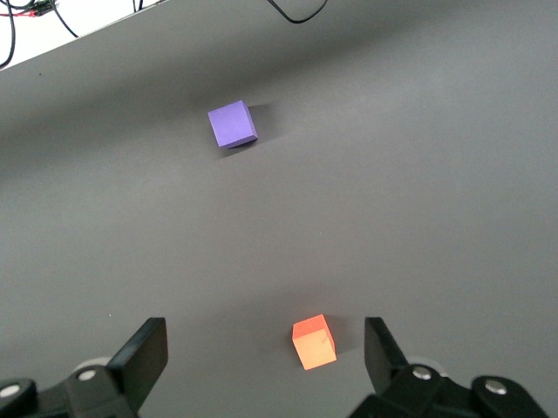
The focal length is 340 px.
Question: How wide do my fingers need to spread to hold the orange block near column 312, row 340?
Answer: approximately 6.8 centimeters

Question: Can you estimate how wide the purple block near column 231, row 121 actually is?
Answer: approximately 6.7 centimeters

